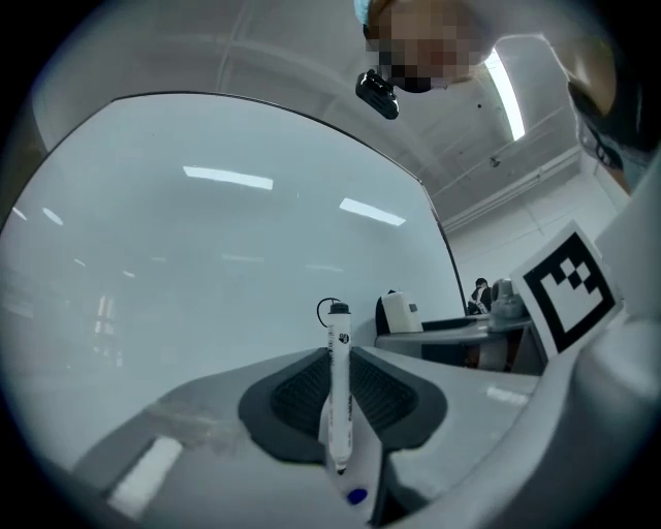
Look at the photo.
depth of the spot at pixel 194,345 About 0.098 m
